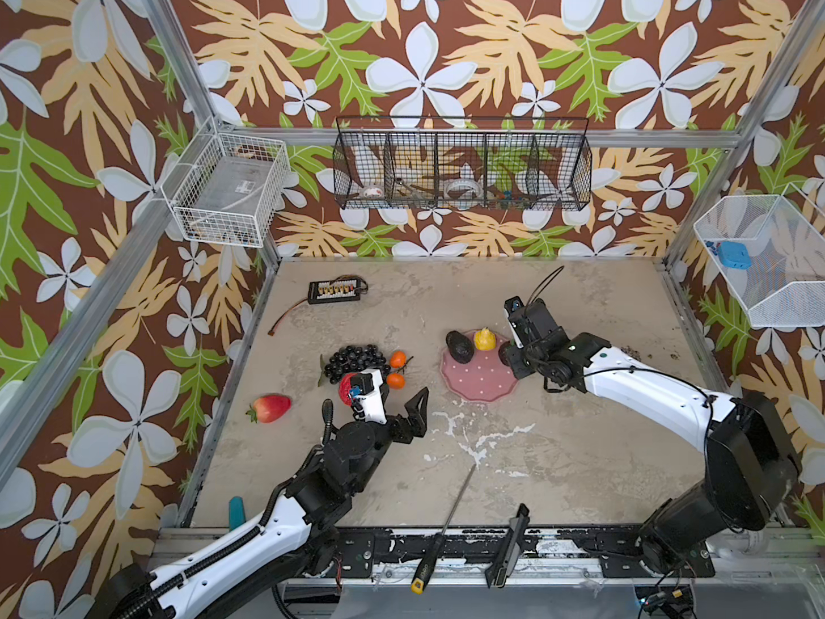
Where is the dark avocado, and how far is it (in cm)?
(462, 349), 96.4 cm
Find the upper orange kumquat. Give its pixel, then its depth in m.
(398, 359), 0.977 m
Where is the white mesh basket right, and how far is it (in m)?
(782, 261), 0.841 m
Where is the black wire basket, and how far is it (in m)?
(403, 163), 0.987 m
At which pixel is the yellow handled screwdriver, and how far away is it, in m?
(426, 568), 0.723 m
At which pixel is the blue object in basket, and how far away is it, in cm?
(734, 255), 87.5 cm
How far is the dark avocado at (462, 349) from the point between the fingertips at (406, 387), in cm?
20.5
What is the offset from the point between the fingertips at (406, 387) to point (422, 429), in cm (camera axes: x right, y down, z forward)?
3.6, 5.6, -7.8
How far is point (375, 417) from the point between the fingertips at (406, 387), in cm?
11.2
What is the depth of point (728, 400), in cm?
48.1
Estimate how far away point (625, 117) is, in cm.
92.6
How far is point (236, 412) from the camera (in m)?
0.938
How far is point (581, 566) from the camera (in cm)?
74.8
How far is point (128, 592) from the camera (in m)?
0.438
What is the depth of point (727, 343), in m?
1.028
